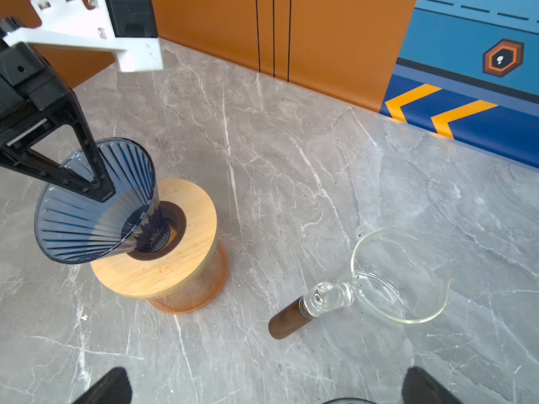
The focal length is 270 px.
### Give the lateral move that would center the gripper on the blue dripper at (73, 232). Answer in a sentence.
Seen from the wrist camera, the blue dripper at (73, 232) is offset from the fingertips by 15.8 cm left.

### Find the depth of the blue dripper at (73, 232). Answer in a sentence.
Along the camera's viewing axis, the blue dripper at (73, 232) is 22.1 cm out.

